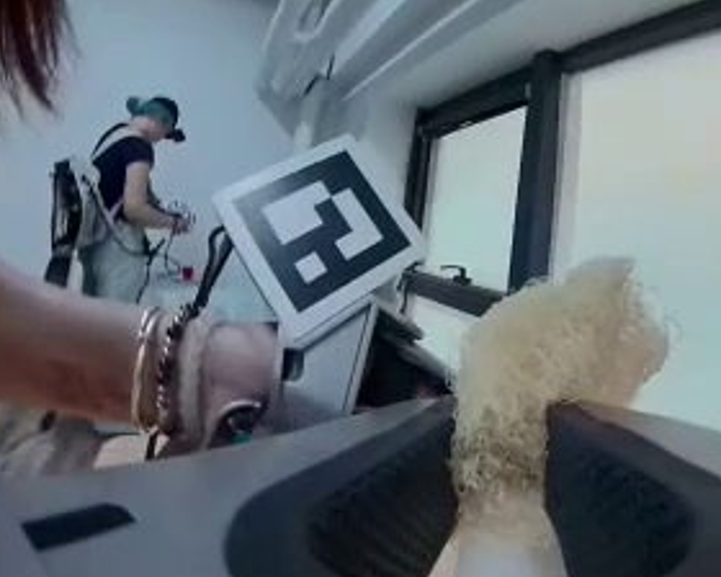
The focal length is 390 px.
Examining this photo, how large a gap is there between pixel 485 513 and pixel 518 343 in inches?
2.20

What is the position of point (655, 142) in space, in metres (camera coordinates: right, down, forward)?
(0.754, -0.368, 0.765)

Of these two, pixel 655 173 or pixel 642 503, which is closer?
pixel 642 503

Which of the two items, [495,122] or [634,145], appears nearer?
[634,145]

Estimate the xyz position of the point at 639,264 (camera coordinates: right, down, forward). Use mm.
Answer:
(706, -39, 829)

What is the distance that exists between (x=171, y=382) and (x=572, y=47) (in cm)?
133.3

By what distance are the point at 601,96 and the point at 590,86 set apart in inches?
2.70

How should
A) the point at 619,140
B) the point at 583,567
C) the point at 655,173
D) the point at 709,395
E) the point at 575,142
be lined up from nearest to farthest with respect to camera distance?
the point at 583,567 < the point at 709,395 < the point at 655,173 < the point at 619,140 < the point at 575,142

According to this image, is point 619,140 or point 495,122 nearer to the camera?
point 619,140

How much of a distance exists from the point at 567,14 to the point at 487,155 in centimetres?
66.6

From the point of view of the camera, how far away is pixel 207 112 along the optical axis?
2322 millimetres

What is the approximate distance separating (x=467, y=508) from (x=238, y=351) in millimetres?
107

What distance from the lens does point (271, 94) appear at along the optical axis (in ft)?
7.944

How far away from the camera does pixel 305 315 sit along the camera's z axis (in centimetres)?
14.1

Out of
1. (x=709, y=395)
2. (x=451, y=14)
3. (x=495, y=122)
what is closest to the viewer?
(x=709, y=395)

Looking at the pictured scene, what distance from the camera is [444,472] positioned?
0.357 feet

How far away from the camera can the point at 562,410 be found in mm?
97

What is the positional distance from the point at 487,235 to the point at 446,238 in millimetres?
296

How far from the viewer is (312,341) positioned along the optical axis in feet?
0.470

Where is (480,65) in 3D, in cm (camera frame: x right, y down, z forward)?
(40.7, -83.2, 125.5)

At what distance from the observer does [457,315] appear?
1.567 meters

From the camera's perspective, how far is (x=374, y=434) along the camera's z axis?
0.318 ft

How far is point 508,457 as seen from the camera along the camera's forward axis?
106mm
